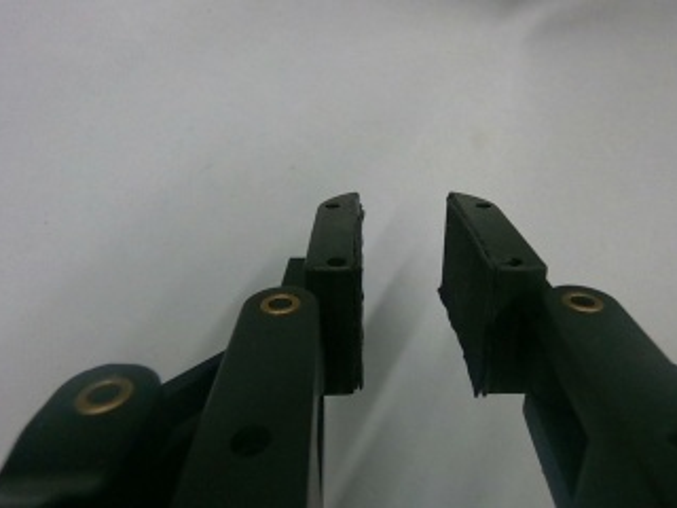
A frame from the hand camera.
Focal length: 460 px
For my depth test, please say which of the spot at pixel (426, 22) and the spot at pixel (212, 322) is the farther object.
the spot at pixel (426, 22)

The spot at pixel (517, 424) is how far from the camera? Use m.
approx. 0.119 m

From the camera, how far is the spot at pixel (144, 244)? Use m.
approx. 0.135 m

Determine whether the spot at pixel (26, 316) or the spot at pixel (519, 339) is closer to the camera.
the spot at pixel (519, 339)

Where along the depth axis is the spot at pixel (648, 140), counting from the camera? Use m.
approx. 0.171 m

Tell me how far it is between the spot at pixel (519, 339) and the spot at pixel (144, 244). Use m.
approx. 0.105 m

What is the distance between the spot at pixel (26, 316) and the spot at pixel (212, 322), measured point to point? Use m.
approx. 0.046 m

